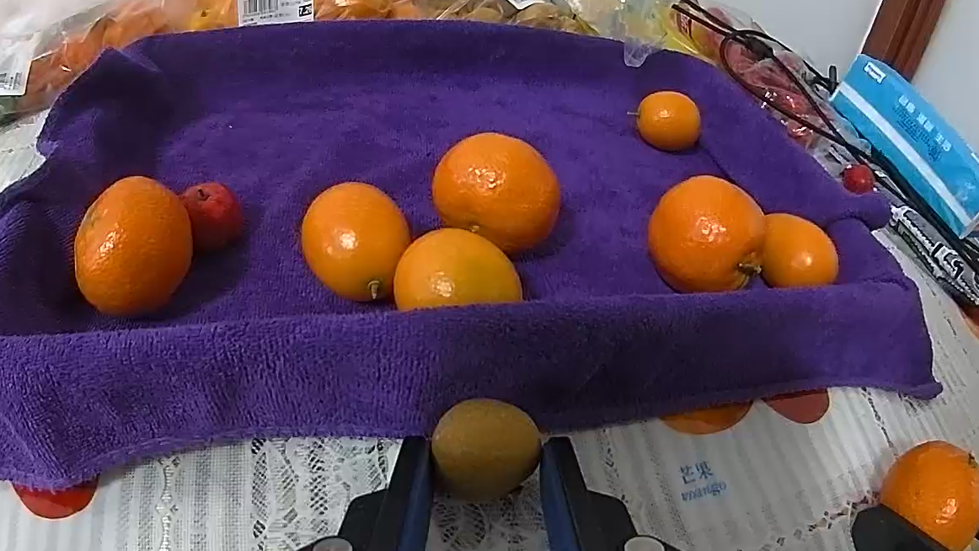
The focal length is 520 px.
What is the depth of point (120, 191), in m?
0.119
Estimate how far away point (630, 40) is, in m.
0.254
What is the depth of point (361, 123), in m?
0.222
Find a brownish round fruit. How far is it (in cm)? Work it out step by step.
Pixel: (485, 442)
Edge pixels: (431, 450), (540, 450)
Apparent size = 540 - 431 = 109 px
Physical size ≈ 2.5 cm
Depth = focal length × physical size / apparent size = 520 × 2.5 / 109 = 11.9 cm
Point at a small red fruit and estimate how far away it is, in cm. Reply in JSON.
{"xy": [214, 210], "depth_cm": 14.8}
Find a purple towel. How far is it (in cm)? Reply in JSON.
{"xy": [55, 393], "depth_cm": 8.9}
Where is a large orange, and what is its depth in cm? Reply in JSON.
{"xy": [135, 241], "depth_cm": 11.7}
